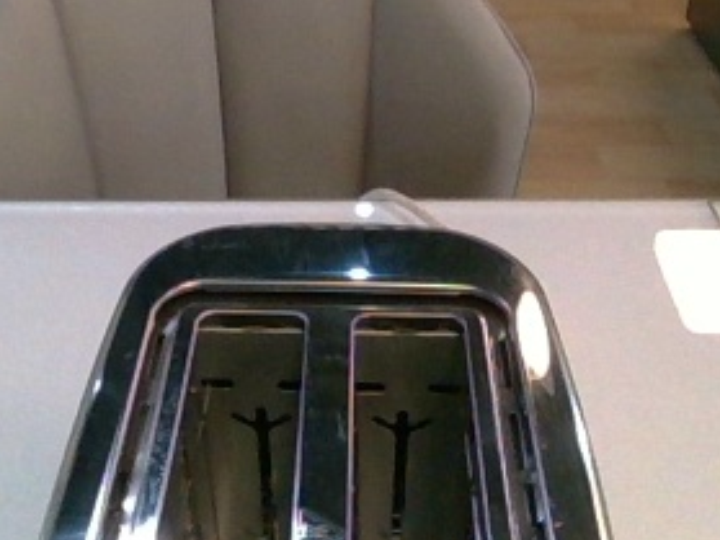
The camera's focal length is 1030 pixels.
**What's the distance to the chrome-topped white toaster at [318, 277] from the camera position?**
14 in

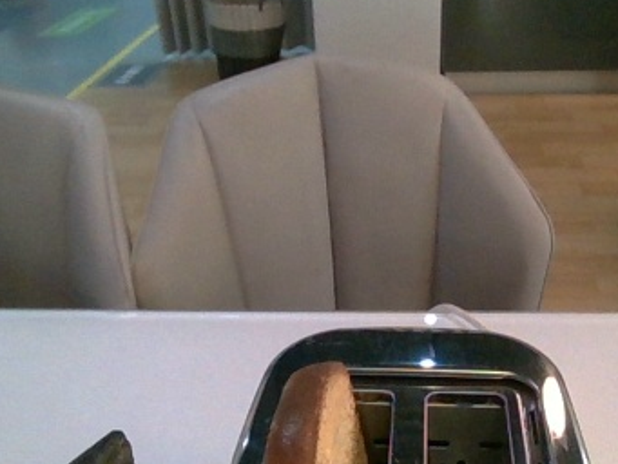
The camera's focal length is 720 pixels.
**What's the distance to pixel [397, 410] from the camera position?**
13 in

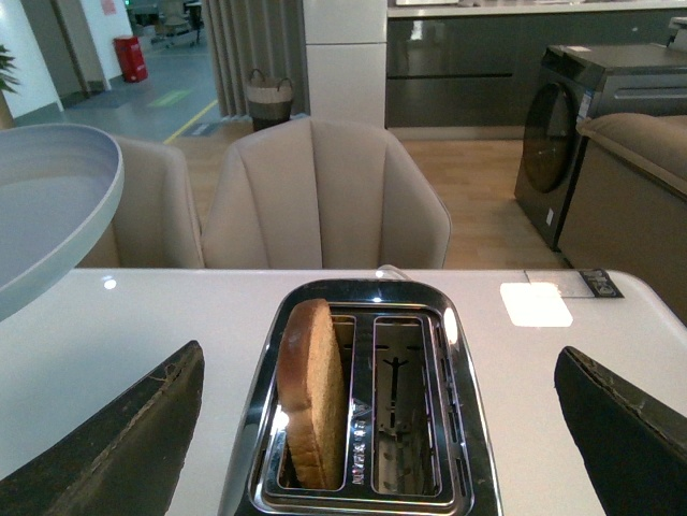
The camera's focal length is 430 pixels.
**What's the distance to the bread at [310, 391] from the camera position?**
10 in

